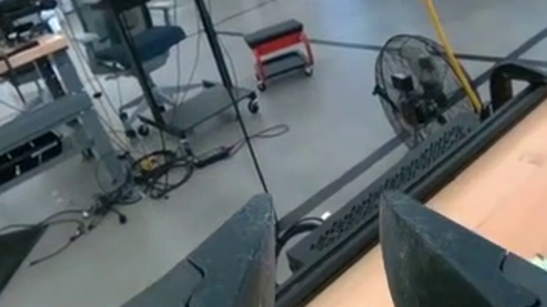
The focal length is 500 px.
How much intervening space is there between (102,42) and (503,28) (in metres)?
2.565

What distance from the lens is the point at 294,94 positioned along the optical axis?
3.199 metres

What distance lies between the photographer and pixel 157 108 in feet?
9.781

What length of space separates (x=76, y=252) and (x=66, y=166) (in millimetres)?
1044

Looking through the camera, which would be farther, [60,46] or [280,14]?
[280,14]

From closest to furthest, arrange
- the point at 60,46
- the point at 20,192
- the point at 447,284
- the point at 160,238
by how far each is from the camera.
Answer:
the point at 447,284, the point at 160,238, the point at 60,46, the point at 20,192

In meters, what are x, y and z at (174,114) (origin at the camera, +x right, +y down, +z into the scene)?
(-0.621, -0.249, 3.125)

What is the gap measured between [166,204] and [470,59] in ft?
6.412

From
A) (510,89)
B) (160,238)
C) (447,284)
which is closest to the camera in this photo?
(447,284)

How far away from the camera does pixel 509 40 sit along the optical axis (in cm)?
300.6

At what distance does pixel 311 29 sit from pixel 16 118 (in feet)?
8.568

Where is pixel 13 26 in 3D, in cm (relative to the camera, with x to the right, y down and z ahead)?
(-130.8, -63.7, 246.1)

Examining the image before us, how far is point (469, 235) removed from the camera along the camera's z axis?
0.082 metres

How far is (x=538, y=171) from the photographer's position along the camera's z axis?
50.9cm

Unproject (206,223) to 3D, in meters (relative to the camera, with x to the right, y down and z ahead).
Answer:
(-0.293, 0.304, 2.213)

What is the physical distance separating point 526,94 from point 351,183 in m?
1.555

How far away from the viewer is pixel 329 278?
45.3 cm

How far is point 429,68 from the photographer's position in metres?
1.744

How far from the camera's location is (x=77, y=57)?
3218 mm

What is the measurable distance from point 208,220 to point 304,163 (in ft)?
1.765

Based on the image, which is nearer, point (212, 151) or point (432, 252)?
point (432, 252)

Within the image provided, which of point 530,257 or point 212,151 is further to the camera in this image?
point 212,151

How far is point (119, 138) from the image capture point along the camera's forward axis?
10.379 ft
